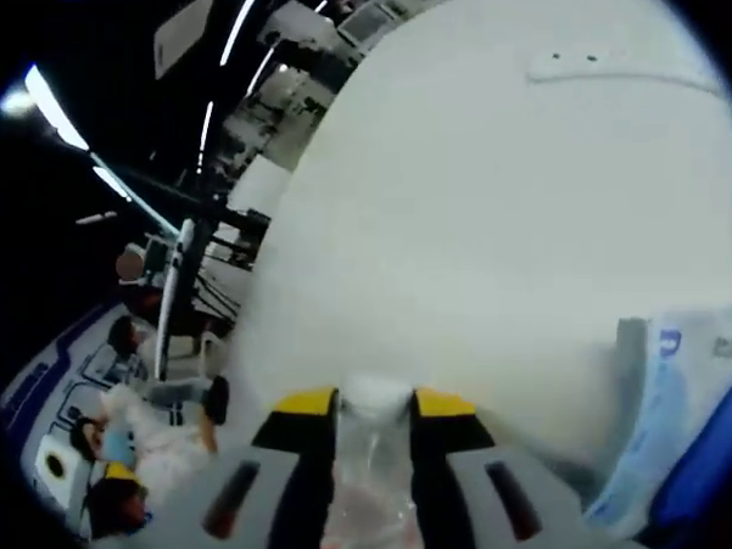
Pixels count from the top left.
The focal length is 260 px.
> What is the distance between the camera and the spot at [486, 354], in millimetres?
106 millimetres
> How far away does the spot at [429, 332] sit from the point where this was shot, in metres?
0.134 metres
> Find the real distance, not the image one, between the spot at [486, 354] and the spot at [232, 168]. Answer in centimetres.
588.0 centimetres
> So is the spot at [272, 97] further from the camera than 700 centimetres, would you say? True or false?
false
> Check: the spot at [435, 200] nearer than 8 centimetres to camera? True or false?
false
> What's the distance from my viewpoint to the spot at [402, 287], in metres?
0.161 metres
